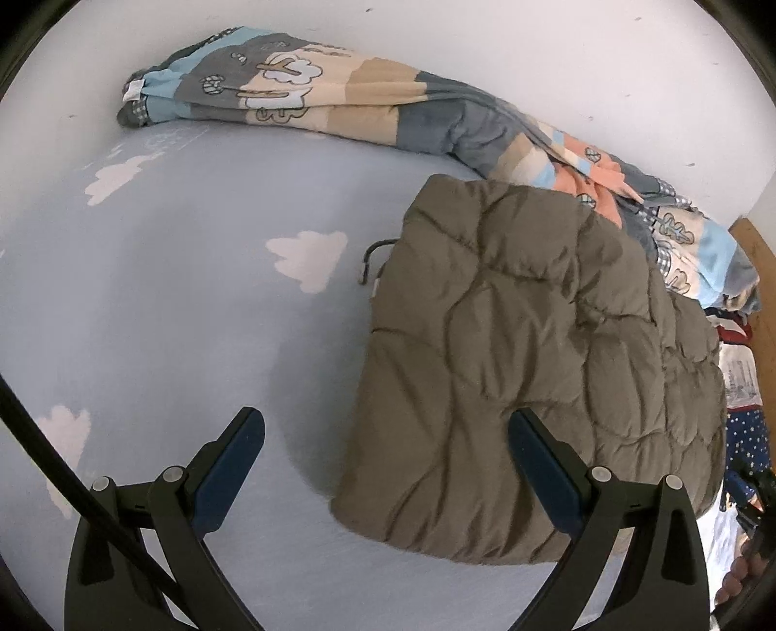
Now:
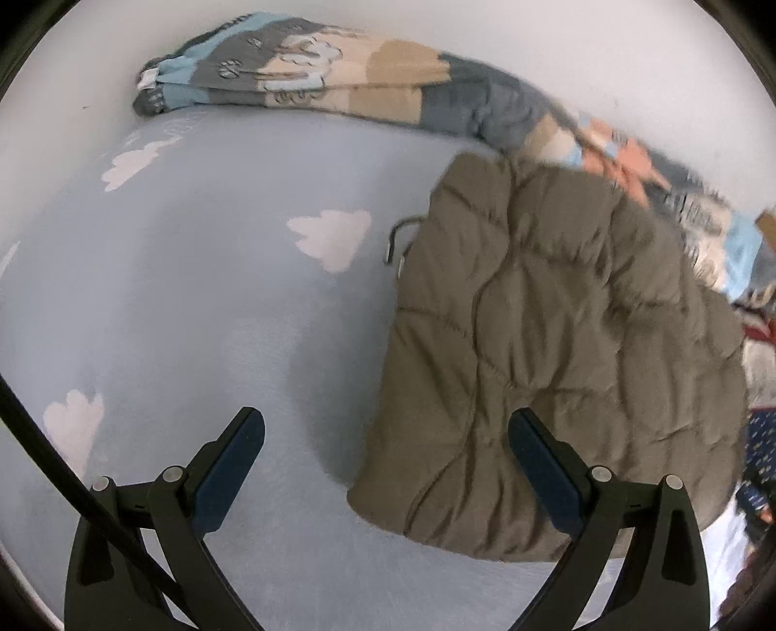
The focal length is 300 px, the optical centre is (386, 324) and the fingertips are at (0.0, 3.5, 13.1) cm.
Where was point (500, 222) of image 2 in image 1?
[469, 243]
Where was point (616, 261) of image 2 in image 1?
[582, 279]
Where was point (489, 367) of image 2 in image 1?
[461, 382]
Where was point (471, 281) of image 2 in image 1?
[442, 301]
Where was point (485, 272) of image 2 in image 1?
[455, 292]
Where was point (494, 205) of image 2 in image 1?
[464, 227]
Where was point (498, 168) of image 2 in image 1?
[468, 191]
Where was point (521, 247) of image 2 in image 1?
[489, 268]
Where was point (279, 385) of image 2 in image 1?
[259, 401]
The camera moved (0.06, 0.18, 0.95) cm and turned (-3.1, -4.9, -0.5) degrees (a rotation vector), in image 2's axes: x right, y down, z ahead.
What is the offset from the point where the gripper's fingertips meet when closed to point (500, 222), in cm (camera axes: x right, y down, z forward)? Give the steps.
Same point in image 1: (469, 243)
Lens distortion: small
Corrected for the turn = (469, 243) rotated by (3.1, 4.9, 0.5) degrees = (500, 224)
Disparity in y = 224 − 222 = 2 px, too small to triangulate
Depth by eye ≈ 18.3 cm
Right of the camera ≈ 7.6 cm
Down from the camera ≈ -6.9 cm
From the fingertips = (right, down, depth) − fingertips = (7.6, -6.9, 18.3) − (0.0, 3.5, 13.1) = (7.6, -10.4, 5.2) cm
If I closed now, would that point be between the fingertips? no
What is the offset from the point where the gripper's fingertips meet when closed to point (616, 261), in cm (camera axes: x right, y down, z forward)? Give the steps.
Same point in image 1: (582, 279)
Lens distortion: too large to triangulate
Depth by eye ≈ 15.8 cm
Right of the camera ≈ 15.8 cm
Down from the camera ≈ -4.3 cm
From the fingertips = (right, down, depth) − fingertips = (15.8, -4.3, 15.8) − (0.0, 3.5, 13.1) = (15.8, -7.8, 2.7) cm
If I closed now, would that point be between the fingertips? no
